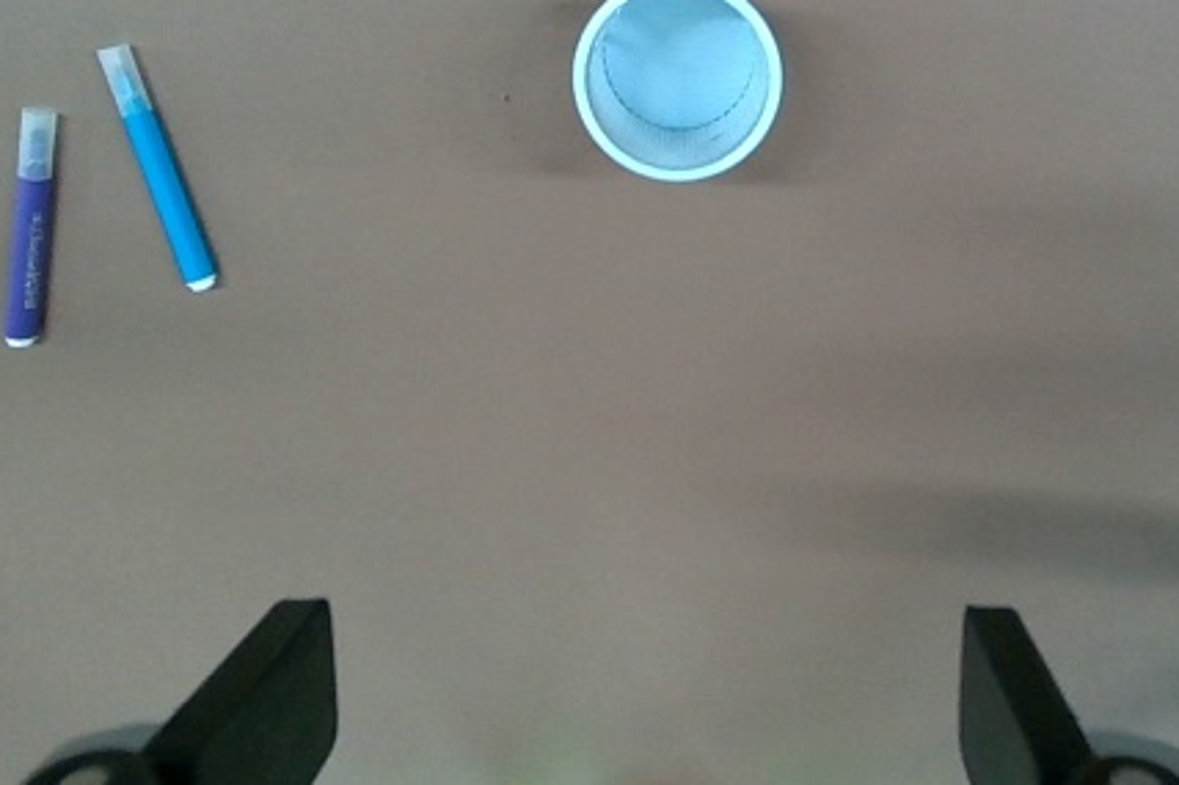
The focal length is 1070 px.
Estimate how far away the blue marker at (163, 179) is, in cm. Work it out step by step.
Real span: about 13.4 cm
Edges: (113, 47), (207, 291)
Span in pixels = sqrt((207 - 113)^2 + (291 - 47)^2) = 261 px
Depth = focal length * real span / span in pixels = 1070 * 13.4 / 261 = 54.9 cm
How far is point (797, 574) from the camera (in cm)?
64.4
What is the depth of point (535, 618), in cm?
64.6
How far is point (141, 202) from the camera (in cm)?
56.5
